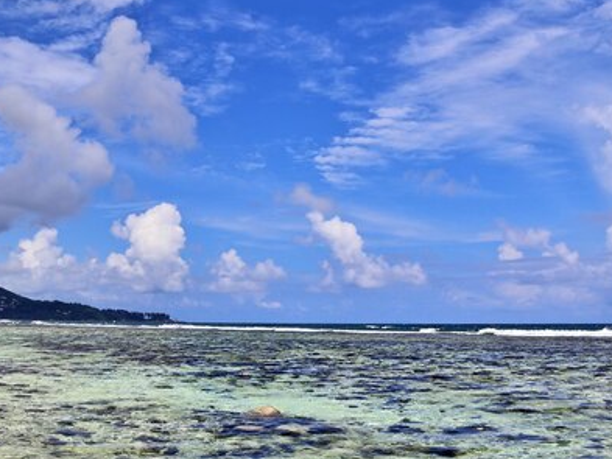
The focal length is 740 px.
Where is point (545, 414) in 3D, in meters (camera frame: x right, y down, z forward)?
(7.31, 5.66, 22.59)

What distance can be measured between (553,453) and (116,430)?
34.4ft

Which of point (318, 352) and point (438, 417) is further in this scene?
point (318, 352)

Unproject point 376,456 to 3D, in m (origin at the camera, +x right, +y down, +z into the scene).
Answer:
(1.48, 4.82, 15.63)

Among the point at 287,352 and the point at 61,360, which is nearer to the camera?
the point at 61,360

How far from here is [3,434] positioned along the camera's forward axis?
17516 mm

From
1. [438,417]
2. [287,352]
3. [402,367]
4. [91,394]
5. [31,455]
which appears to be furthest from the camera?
[287,352]

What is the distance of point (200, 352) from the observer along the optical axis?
5932 cm

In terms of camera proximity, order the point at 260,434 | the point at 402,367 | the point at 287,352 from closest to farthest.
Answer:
the point at 260,434 < the point at 402,367 < the point at 287,352

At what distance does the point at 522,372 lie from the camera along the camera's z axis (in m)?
39.8

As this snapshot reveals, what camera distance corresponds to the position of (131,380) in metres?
33.0

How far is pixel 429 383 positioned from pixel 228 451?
59.6 ft

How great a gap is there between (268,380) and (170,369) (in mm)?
8671

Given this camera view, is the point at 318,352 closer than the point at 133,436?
No

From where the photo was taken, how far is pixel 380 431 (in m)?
18.9

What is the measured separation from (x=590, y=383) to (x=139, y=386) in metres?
20.0

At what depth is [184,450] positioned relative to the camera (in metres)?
16.1

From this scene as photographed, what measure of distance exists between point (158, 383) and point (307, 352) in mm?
30179

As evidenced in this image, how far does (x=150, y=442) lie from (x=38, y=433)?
3.07m

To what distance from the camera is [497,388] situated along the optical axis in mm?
30871

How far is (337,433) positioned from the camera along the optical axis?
18.7m

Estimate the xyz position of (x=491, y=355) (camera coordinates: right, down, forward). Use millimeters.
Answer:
(14330, 9785, 57308)

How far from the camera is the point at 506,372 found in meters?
39.7
